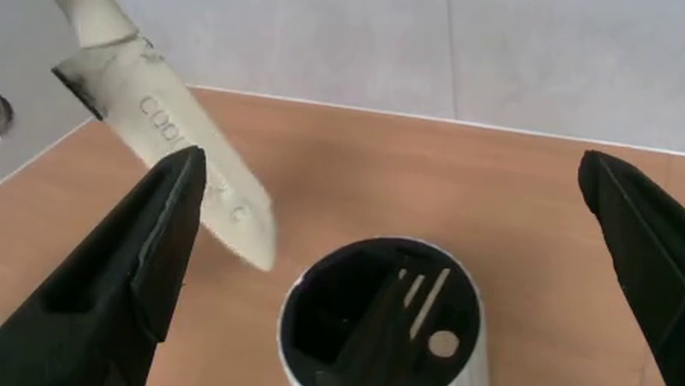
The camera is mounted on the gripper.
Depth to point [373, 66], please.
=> 83.9 cm
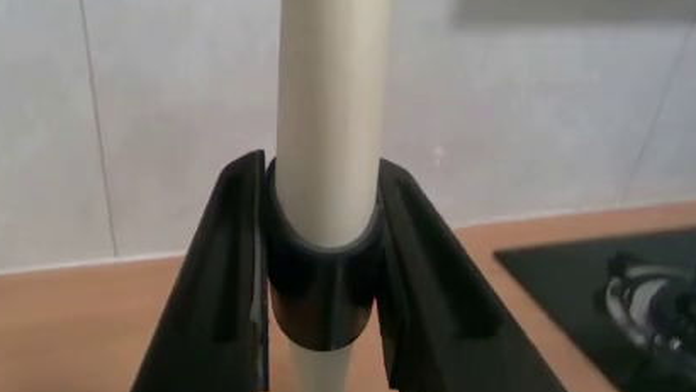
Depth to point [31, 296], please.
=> 58.0 cm
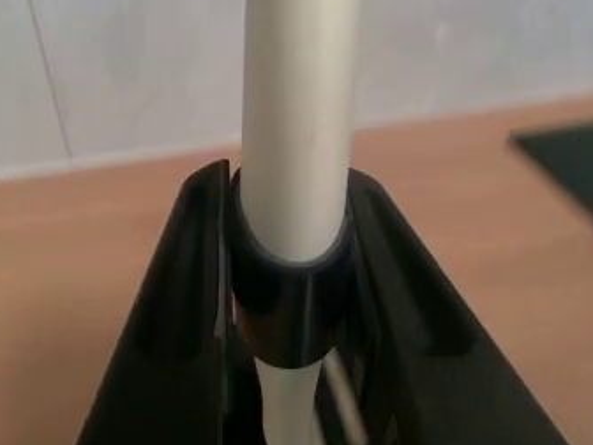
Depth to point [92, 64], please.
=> 59.0 cm
